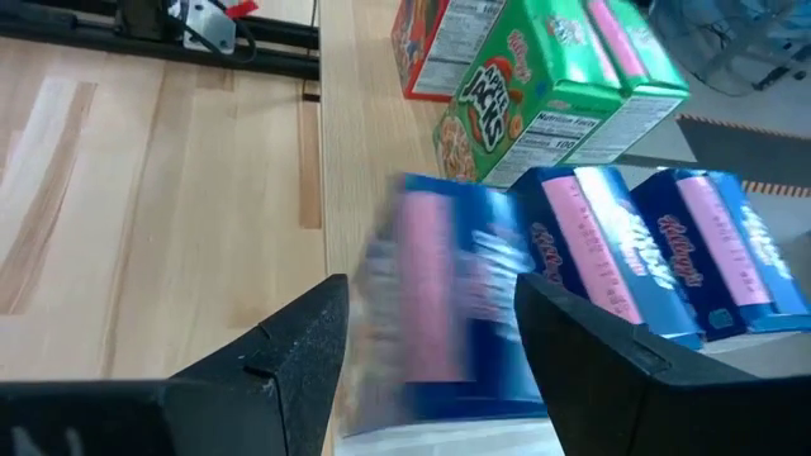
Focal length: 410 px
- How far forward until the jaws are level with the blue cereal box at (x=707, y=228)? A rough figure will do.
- 0.05 m
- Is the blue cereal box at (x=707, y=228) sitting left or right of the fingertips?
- right
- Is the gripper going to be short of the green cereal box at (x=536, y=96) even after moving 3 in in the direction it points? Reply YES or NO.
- YES
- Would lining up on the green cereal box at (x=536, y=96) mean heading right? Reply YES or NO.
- YES
